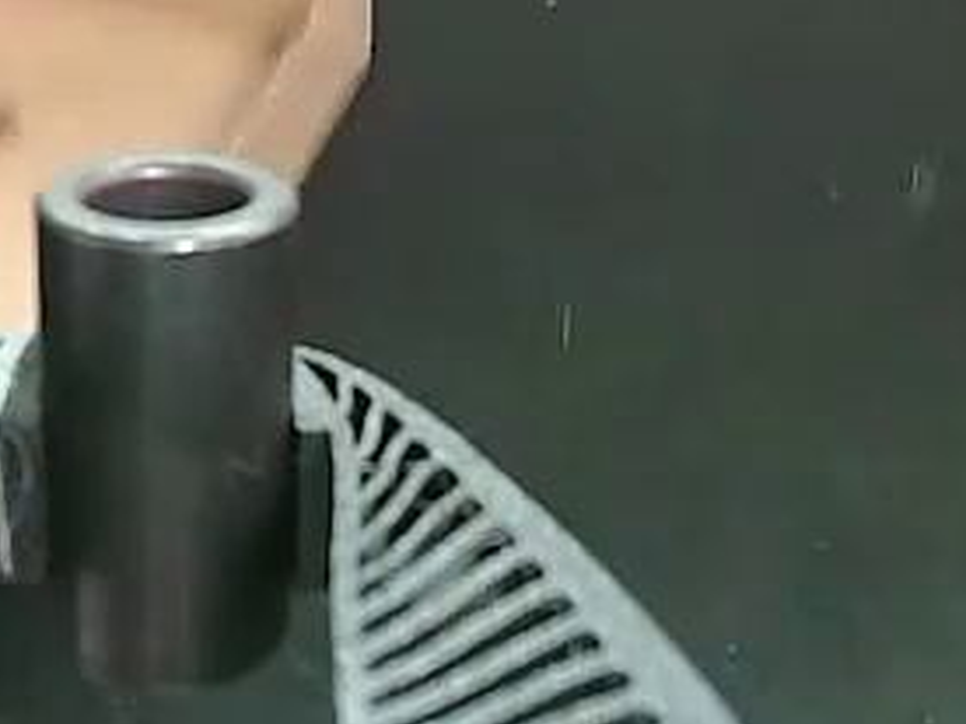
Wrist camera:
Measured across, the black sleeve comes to 19mm.
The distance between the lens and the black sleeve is 112mm.
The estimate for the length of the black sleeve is 41mm.
